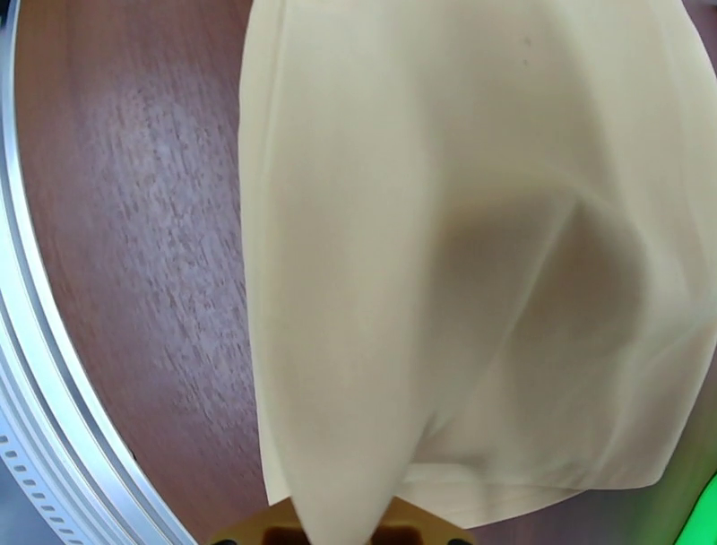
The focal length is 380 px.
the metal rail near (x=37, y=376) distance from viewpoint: 0.128 metres
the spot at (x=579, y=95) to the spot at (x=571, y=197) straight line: 0.039 metres
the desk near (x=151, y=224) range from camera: 0.116 metres
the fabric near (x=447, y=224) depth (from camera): 0.110 metres
